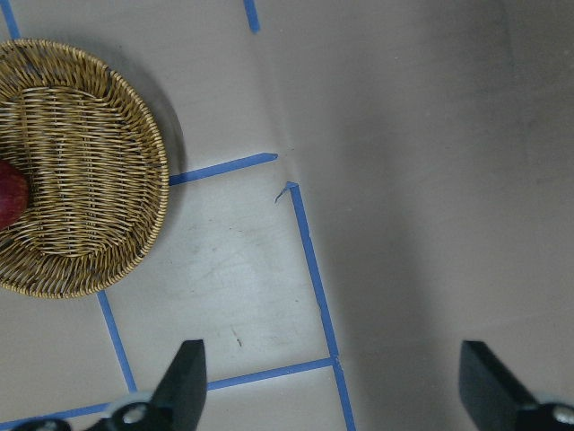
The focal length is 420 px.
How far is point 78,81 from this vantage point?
0.408 metres

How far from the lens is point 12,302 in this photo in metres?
0.468

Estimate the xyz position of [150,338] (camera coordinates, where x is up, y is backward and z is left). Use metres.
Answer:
(-0.138, -0.469, 0.162)

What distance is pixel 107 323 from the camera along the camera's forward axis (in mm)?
469

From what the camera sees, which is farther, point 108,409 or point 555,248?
point 108,409

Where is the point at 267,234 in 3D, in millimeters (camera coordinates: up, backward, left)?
(-21, -443, 29)

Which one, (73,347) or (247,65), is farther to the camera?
(73,347)

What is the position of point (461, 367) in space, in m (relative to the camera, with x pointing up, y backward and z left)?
(-0.048, -0.131, -0.052)

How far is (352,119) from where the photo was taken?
0.418m

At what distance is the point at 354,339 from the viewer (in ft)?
1.509

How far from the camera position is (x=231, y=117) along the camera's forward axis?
422 millimetres

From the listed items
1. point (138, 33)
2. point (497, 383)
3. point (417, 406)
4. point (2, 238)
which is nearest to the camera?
point (497, 383)

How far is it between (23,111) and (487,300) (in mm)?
519

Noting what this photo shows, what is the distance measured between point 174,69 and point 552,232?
0.418m

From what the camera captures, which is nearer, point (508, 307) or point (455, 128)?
point (455, 128)

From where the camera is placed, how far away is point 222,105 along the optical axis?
420 millimetres

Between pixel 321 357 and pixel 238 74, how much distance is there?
0.313 meters

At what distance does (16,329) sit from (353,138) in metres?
0.432

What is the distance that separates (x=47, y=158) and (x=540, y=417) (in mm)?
467

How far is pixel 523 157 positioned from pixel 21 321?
1.870ft

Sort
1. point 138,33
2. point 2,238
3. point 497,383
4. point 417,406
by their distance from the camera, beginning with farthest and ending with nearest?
point 417,406 > point 2,238 > point 138,33 > point 497,383

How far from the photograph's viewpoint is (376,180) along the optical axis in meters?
0.429

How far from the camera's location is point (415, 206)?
432 mm
